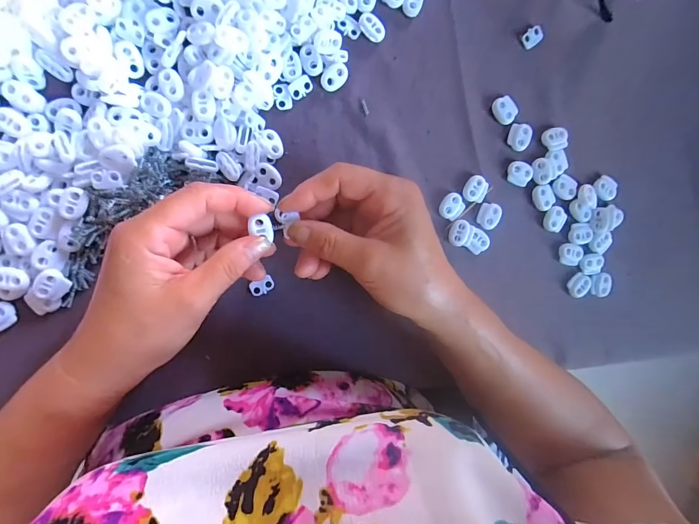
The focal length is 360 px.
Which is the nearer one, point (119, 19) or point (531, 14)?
point (119, 19)

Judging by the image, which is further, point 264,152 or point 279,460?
point 264,152

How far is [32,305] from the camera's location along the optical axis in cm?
25.8

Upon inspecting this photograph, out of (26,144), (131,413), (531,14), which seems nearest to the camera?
(26,144)

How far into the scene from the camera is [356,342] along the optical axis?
0.308 meters

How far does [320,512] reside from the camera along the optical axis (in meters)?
0.167

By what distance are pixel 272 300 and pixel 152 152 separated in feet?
0.451

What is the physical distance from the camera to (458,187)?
0.306 m

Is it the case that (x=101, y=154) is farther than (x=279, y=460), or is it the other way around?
(x=101, y=154)

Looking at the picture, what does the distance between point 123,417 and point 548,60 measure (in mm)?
444

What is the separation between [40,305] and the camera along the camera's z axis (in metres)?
0.258

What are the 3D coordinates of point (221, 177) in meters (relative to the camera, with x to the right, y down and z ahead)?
(-0.095, -0.063, 0.268)

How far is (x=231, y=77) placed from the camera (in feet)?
0.835

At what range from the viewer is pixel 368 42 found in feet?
0.923

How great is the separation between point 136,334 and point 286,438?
0.095 m

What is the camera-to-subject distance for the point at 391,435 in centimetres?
18.3

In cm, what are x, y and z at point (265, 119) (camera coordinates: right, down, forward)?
(-6.4, -10.9, 27.5)

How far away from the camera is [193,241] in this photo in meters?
0.239

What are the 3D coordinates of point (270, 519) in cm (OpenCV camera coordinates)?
(-3.7, 11.9, 16.7)

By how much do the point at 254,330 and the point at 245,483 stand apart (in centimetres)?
13.3

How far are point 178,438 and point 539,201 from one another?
1.076 feet

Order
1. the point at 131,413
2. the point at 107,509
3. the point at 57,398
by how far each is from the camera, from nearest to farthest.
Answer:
1. the point at 107,509
2. the point at 57,398
3. the point at 131,413

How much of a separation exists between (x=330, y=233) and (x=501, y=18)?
242 millimetres
